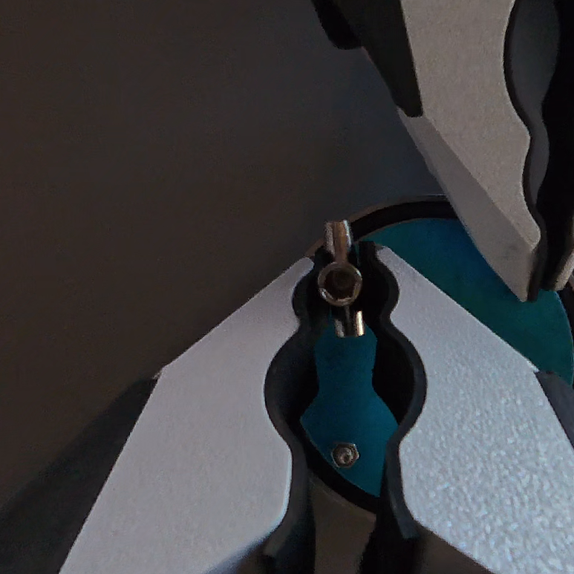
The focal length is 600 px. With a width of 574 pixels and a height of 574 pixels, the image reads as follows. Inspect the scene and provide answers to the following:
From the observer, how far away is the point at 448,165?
132 millimetres

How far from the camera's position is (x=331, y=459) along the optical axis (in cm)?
16.1

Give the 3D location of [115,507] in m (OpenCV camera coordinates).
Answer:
(-0.021, 0.028, 0.076)

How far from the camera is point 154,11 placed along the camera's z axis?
0.196m

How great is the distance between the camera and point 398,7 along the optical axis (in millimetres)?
114

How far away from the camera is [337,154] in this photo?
0.631ft

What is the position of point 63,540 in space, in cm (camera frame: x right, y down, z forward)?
(-2.6, 3.0, 7.3)

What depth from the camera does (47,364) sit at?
0.634ft

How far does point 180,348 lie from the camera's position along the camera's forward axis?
7.55 inches

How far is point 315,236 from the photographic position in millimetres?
191

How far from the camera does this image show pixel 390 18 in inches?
4.52

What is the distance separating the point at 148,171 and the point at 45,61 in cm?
4.5

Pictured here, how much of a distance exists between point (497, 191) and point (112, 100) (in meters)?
0.124

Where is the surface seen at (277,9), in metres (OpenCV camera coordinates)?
(-0.002, -0.087, 0.195)
